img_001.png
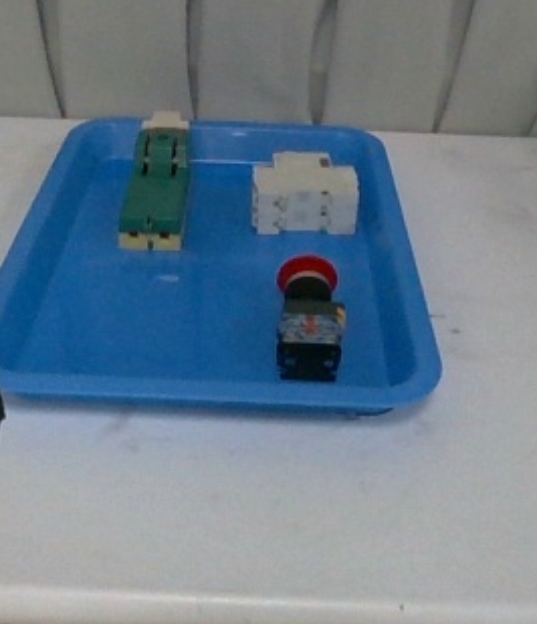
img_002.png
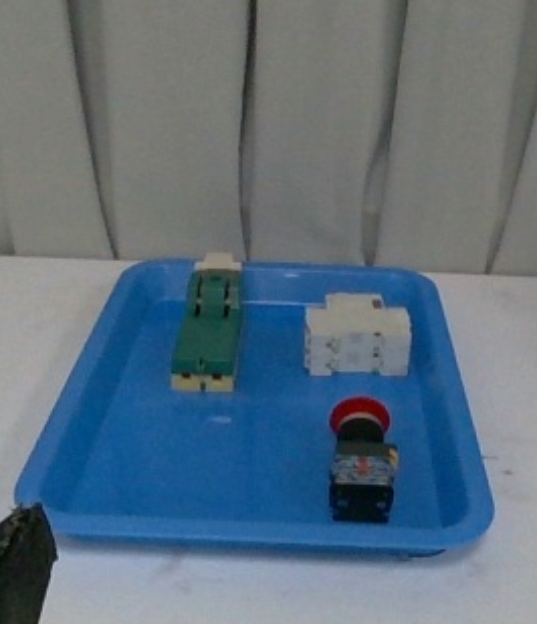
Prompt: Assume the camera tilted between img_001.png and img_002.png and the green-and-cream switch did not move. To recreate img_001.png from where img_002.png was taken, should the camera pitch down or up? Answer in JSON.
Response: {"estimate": "down"}

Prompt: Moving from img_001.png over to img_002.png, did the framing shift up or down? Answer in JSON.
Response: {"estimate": "up"}

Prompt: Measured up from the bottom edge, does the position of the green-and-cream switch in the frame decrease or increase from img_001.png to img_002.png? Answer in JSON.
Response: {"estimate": "decrease"}

